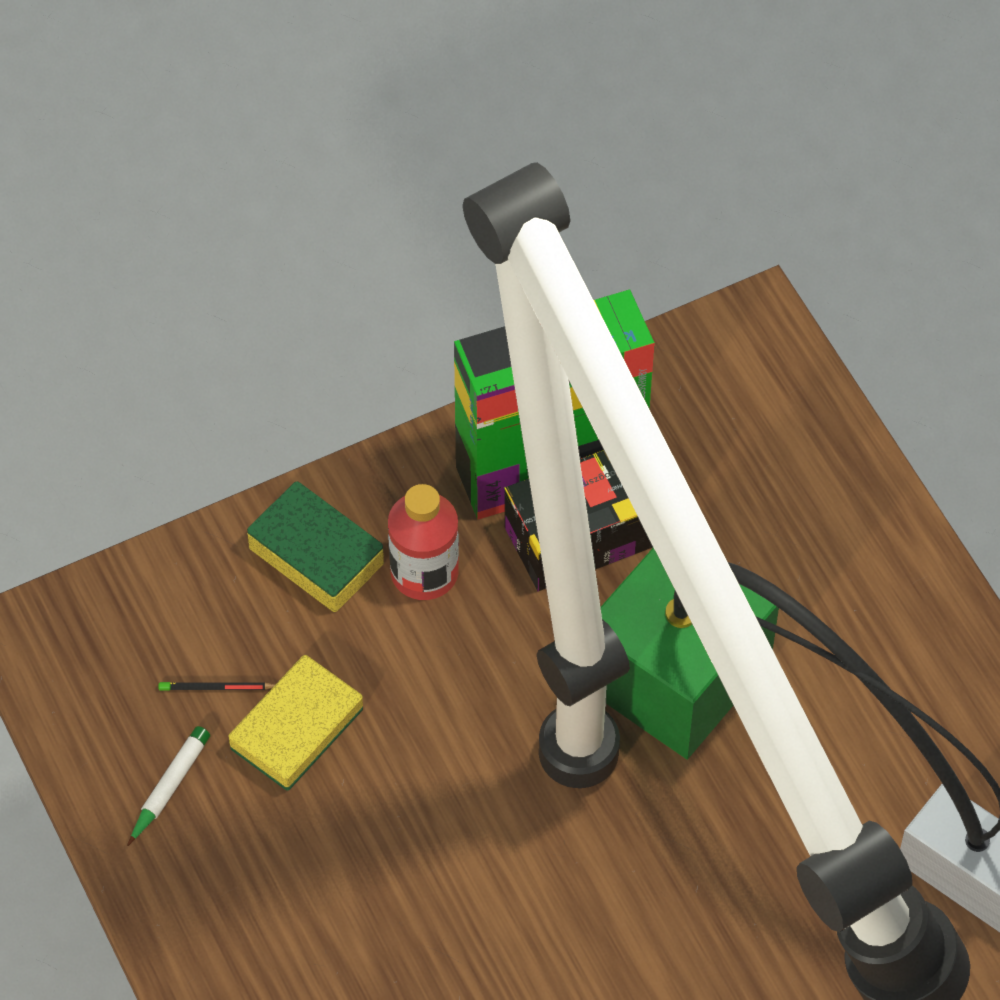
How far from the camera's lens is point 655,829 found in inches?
117.30

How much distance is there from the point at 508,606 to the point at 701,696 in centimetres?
24.0

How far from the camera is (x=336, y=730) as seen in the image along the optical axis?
300.9cm

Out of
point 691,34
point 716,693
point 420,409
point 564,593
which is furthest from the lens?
point 691,34

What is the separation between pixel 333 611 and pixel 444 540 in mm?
134

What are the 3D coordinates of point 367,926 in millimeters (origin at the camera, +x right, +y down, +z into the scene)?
(-112, 360, 2933)

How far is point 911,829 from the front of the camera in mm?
2907

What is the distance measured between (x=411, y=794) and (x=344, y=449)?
0.355 m

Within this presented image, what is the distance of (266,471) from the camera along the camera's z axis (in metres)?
4.060

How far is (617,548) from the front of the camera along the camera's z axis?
10.150ft

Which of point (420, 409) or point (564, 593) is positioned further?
point (420, 409)

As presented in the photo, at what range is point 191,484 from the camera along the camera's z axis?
13.288 ft

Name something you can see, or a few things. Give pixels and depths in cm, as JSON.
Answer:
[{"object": "bottle", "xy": [423, 544], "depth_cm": 301.7}]

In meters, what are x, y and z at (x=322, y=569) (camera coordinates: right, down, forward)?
(-0.157, 0.061, 3.070)

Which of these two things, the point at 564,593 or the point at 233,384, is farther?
the point at 233,384

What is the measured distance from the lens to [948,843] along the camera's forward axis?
2900mm

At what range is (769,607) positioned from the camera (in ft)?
9.730

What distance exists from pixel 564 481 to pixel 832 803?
44.4 cm
